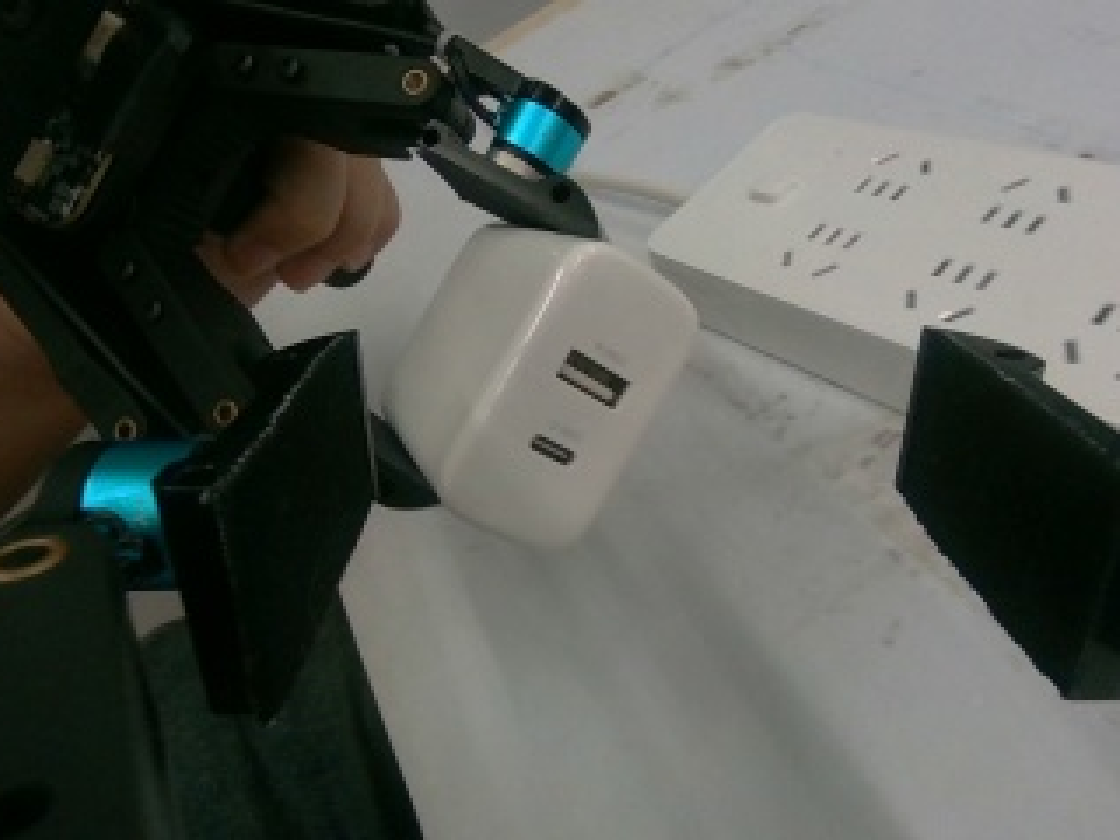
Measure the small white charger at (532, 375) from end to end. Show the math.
Real size: about 5.0 cm
Opposite edges: (455, 511), (608, 244)
Size in the image = sqrt((608 - 455)^2 + (511 - 244)^2) = 308 px
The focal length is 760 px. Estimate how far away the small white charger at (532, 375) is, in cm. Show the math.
Distance = focal length * real size / size in the image = 760 * 5.0 / 308 = 12.3 cm
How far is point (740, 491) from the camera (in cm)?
22.3
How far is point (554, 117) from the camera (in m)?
0.140
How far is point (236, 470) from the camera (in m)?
0.075
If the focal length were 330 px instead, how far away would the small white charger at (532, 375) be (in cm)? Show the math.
Distance = focal length * real size / size in the image = 330 * 5.0 / 308 = 5.4 cm
